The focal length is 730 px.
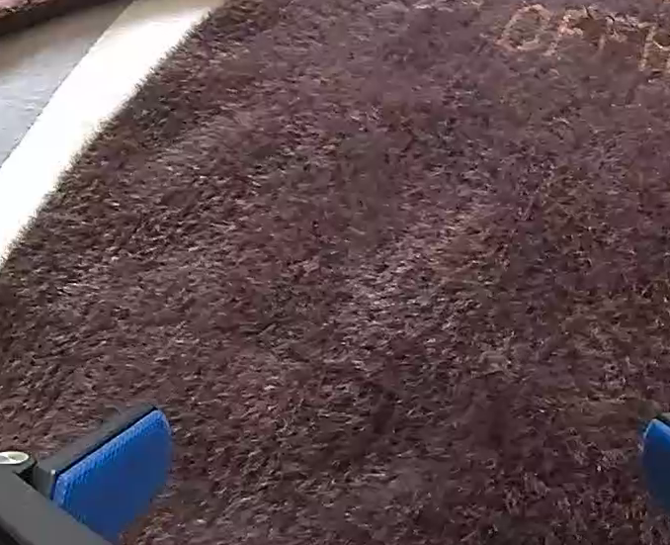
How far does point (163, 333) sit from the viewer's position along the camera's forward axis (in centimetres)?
22.9

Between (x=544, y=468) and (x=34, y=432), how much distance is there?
0.159 meters

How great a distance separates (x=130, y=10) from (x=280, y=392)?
10.64 inches

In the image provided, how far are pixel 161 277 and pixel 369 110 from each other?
0.310ft

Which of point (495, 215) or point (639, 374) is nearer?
point (639, 374)

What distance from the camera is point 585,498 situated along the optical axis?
0.534 feet

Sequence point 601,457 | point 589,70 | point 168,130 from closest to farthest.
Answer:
point 601,457 → point 589,70 → point 168,130

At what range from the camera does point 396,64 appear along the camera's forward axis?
0.899ft

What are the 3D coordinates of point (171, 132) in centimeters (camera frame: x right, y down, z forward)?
(-6.6, -5.5, 28.6)

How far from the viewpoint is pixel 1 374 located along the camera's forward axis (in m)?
0.240

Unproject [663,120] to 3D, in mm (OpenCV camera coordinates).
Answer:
(108, -50, 222)

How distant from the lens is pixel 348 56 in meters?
0.285

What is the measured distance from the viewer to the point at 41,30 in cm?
40.8

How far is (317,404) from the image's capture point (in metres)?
0.200

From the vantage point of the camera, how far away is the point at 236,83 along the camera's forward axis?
0.293 meters

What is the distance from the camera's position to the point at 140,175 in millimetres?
273

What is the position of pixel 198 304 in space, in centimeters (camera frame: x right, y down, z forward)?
(-4.4, 1.0, 23.3)

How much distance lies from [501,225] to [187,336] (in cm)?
10.2

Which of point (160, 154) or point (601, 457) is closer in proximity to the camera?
point (601, 457)

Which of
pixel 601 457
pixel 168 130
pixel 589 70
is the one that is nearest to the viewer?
pixel 601 457

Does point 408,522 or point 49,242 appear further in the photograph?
point 49,242

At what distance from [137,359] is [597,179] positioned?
0.154 meters

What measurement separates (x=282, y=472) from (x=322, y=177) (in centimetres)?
10.3
